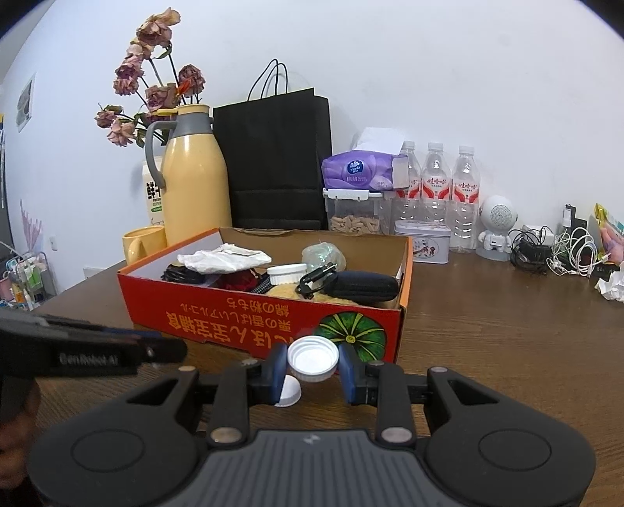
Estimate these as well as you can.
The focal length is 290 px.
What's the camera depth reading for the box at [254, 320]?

About 24.8 cm.

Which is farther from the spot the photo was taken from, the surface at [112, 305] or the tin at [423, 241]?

The tin at [423, 241].

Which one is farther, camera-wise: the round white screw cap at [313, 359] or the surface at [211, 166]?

The surface at [211, 166].

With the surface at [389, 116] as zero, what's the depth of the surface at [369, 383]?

About -44.8 cm.

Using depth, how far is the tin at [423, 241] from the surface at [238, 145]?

About 43.3 cm.

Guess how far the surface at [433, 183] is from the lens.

About 52.7 cm.

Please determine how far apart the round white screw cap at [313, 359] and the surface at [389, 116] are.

About 59.7 cm.

